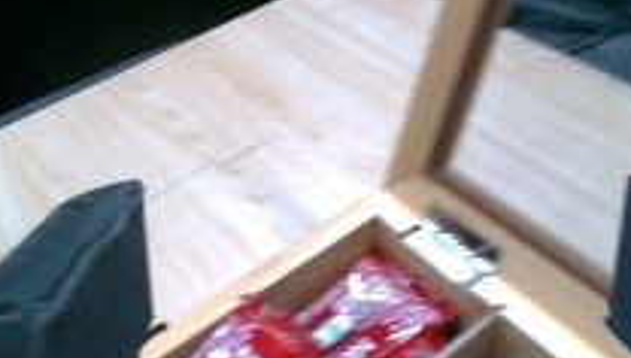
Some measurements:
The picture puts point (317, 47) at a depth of 52.4 cm.
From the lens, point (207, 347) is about 25.0 cm away.
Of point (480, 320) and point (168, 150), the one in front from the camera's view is point (480, 320).
